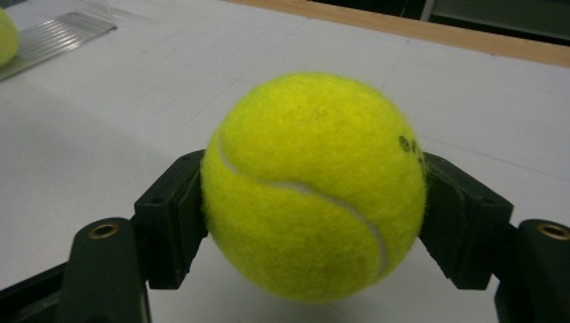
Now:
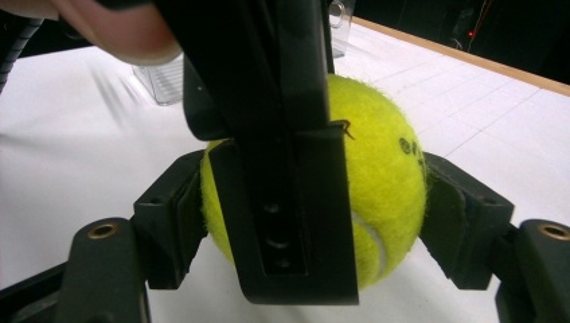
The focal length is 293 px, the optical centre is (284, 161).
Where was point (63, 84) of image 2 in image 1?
out of view
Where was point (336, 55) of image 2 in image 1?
[107, 31]
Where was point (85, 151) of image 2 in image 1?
out of view
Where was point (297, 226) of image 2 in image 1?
moved
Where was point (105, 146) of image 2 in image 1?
out of view
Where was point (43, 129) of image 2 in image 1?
out of view
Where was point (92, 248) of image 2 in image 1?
on the gripper
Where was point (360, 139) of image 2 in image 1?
moved
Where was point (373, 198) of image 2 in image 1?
moved
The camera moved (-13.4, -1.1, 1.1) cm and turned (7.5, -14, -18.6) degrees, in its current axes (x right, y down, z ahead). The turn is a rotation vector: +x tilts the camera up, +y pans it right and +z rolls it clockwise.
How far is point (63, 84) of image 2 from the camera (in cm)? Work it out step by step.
Same point in image 1: out of view, so can't triangulate
Depth by eye: about 29.8 cm
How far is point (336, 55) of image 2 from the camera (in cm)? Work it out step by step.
Same point in image 1: (107, 31)
Lens distortion: small
With the camera's turn undone = (107, 31) rotated by (-7.5, 14, 18.6) degrees = (235, 52)
Disparity in x = 235 - 336 = -101 px
Pixels from centre = 235 - 284 = -49 px
Depth = (focal length * move right - pixels from centre * move ahead) / disparity = (293 * (-13.4) - (-49) * 1.1) / (-101) = (-3926.2 - (-53.9)) / (-101) = -3872.3 / (-101) = 38.3 cm
